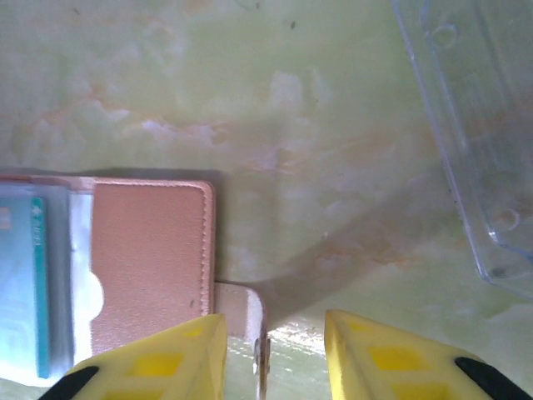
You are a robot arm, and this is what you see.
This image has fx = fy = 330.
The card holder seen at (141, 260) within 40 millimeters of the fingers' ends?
No.
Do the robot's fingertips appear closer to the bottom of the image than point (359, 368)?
No.
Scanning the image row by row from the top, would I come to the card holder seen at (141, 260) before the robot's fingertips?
Yes.
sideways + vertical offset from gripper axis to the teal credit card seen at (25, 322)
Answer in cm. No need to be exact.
Left 12 centimeters, then down 5 centimeters.
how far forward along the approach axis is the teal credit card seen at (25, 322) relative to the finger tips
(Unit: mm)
About 46 millimeters.
